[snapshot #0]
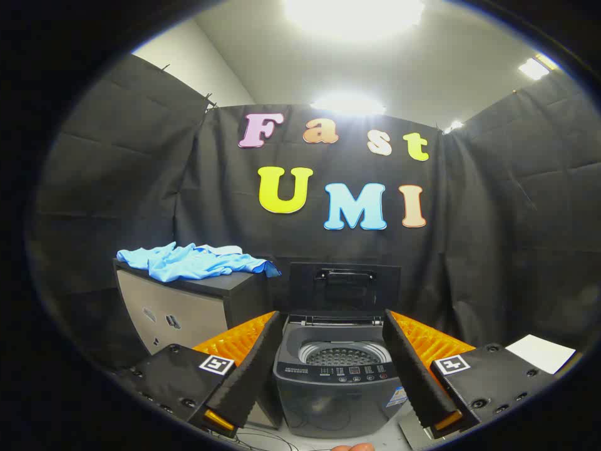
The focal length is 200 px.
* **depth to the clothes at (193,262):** 0.430 meters
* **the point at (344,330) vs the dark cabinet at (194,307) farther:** the point at (344,330)
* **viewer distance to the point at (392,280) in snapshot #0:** 0.588 meters
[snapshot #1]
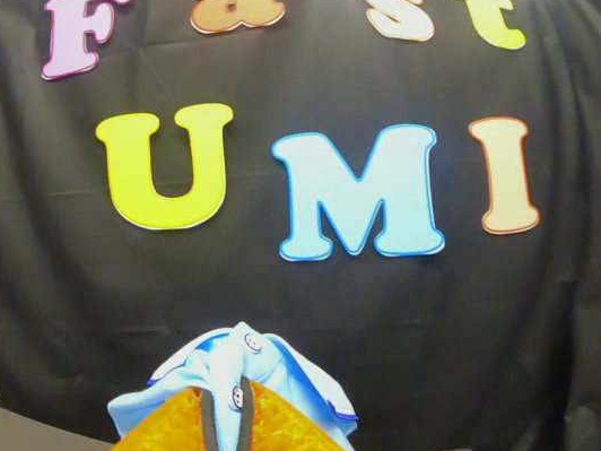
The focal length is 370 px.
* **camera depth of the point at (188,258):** 0.814 meters
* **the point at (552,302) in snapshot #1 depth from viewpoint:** 0.820 meters
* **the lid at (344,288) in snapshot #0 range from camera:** 0.620 meters
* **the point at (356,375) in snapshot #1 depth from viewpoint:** 0.808 meters
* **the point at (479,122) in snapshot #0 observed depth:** 0.789 meters
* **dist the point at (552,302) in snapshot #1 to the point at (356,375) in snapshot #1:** 0.583 meters
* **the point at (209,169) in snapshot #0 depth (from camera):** 1.126 meters
